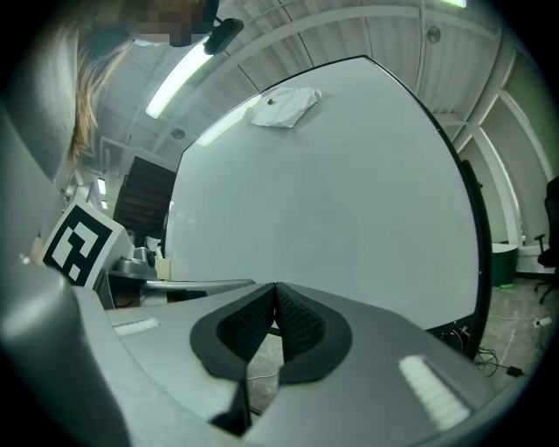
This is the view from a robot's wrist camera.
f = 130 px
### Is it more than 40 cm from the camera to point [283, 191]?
No

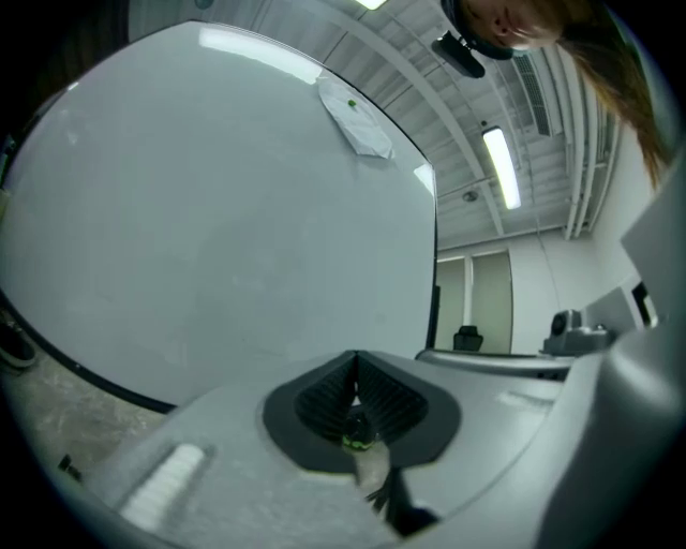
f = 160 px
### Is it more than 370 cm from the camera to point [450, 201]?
No

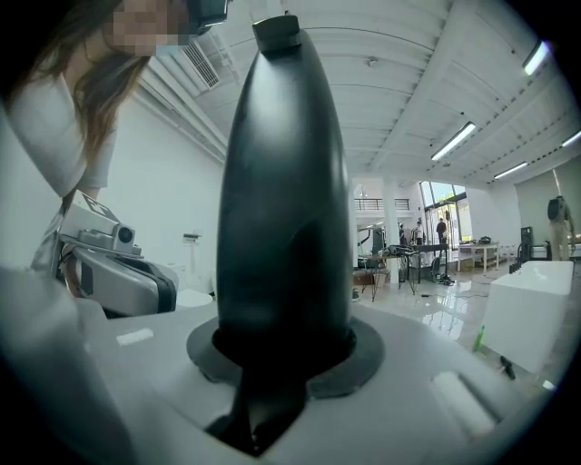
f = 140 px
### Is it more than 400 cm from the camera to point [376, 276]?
No

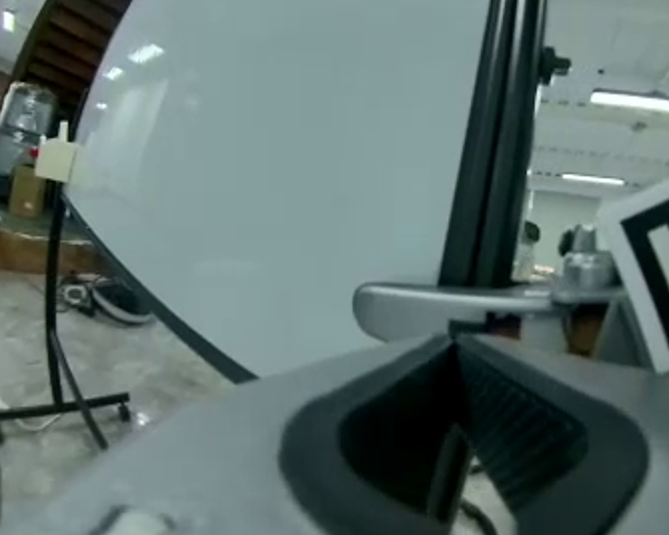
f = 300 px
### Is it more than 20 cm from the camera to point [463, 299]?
No

